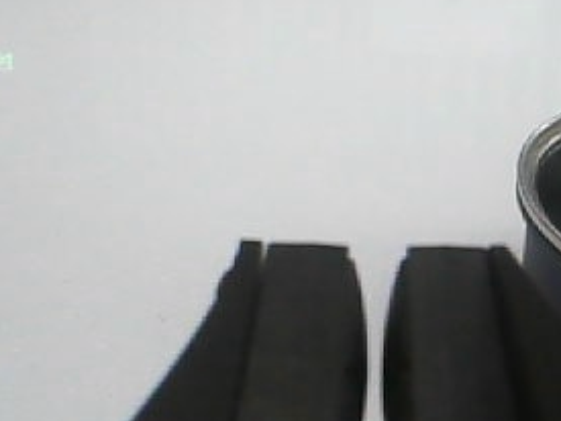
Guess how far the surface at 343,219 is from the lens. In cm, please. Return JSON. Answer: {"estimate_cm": 50.7}
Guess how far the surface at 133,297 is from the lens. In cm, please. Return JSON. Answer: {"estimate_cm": 45.7}
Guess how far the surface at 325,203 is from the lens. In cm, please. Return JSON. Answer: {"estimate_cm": 52.1}
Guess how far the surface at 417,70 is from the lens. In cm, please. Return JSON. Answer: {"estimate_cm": 67.2}
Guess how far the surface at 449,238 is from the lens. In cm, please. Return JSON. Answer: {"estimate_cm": 48.7}
